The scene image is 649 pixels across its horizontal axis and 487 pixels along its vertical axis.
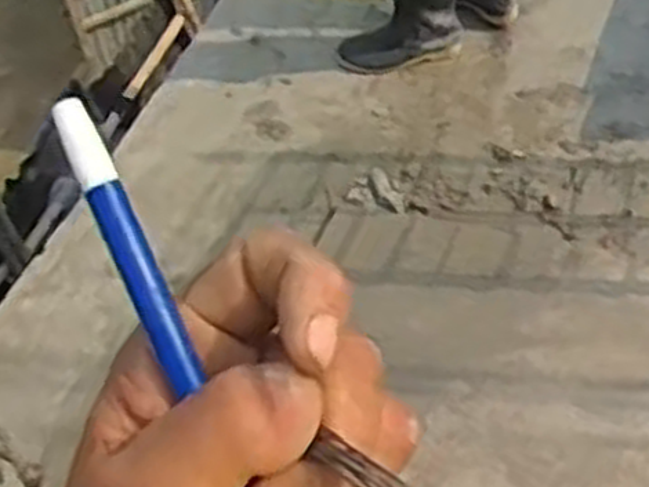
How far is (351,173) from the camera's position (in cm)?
220.5

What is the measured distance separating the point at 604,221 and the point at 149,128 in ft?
3.560

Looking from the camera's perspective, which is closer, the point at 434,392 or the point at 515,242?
the point at 434,392

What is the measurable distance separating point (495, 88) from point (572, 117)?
23.6cm

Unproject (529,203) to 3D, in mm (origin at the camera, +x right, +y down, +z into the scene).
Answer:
(392, -76, 2067)

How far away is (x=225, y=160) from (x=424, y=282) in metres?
0.609

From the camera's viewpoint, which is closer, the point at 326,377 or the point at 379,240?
the point at 326,377

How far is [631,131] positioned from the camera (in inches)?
85.24

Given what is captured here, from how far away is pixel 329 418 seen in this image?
25.4 centimetres

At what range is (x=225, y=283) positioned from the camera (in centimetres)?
27.1

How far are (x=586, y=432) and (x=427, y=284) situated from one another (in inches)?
15.76

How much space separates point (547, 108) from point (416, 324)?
0.648 metres

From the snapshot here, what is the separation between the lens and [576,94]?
2252mm

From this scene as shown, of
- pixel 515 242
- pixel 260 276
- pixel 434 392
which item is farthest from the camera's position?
pixel 515 242

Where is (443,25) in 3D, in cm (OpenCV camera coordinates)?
(26.3, -48.0, 237.0)

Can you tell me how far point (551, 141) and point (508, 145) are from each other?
0.285 ft

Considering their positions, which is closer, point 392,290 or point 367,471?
point 367,471

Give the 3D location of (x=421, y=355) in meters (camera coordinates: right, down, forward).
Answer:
(0.162, 0.182, 1.810)

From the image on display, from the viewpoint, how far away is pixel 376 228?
6.733 feet

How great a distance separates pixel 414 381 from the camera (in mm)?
1757

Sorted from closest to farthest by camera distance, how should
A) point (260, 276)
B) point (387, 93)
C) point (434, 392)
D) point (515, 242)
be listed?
point (260, 276), point (434, 392), point (515, 242), point (387, 93)

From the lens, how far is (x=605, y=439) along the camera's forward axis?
5.474 ft

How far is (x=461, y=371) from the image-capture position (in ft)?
5.856
